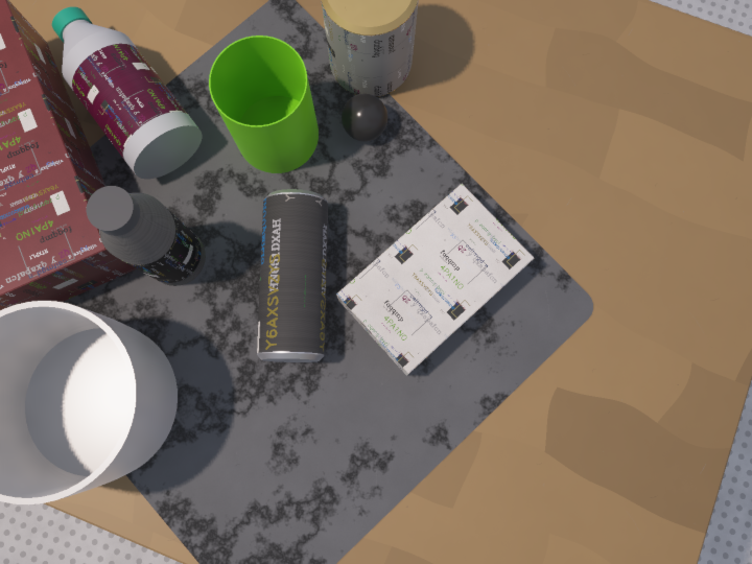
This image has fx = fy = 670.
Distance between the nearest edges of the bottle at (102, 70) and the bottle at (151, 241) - 4.2 cm
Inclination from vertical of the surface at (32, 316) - 0 deg
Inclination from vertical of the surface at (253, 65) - 0 deg
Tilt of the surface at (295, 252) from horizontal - 9 deg
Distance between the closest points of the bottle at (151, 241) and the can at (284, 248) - 5.2 cm
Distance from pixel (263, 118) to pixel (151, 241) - 18.4 cm
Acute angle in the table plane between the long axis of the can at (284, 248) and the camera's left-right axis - 89 deg
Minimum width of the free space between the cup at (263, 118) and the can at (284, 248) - 3.0 cm
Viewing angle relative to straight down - 10 deg
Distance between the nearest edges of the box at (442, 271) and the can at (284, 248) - 0.9 cm
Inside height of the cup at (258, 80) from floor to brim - 9.8 cm
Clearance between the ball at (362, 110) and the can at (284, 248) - 6.1 cm
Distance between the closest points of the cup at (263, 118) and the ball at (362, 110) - 2.1 cm
